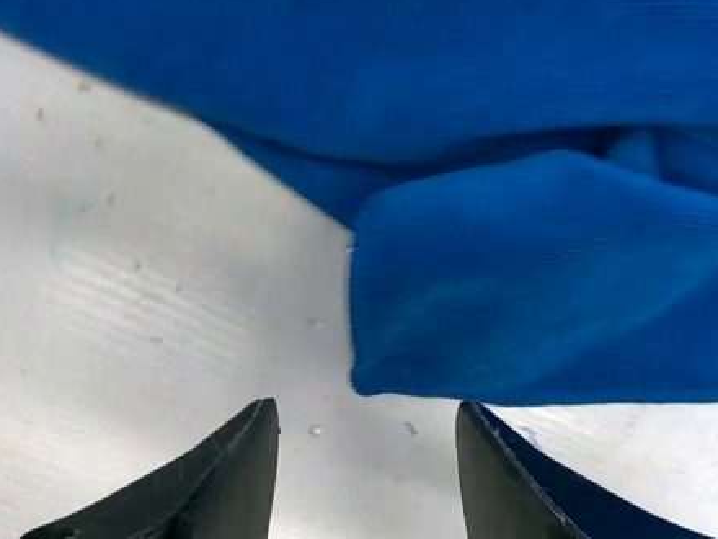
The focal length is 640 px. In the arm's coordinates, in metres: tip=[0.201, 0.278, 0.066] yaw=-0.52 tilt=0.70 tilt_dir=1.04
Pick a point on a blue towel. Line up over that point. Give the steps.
Blue towel: at (596, 151)
Where the gripper would land: (367, 385)
Gap right in the image: about 0.057 m
Gap up in the image: about 0.062 m
Image right, in the arm's axes = (cos(yaw), sin(yaw)) = (cos(-0.52), sin(-0.52)) = (0.868, -0.497)
Image up, in the arm's axes = (-sin(yaw), cos(yaw)) = (0.497, 0.868)
Move = gap right * image right + gap up * image up = 0.057 * (0.868, -0.497) + 0.062 * (0.497, 0.868) = (0.080, 0.025) m
Goal = tip + move = (0.201, 0.278) + (0.080, 0.025) = (0.281, 0.303) m
Length of the move = sqrt(0.080^2 + 0.025^2) = 0.084 m
Already lined up (within 0.02 m)? 0.084 >= 0.02, so no
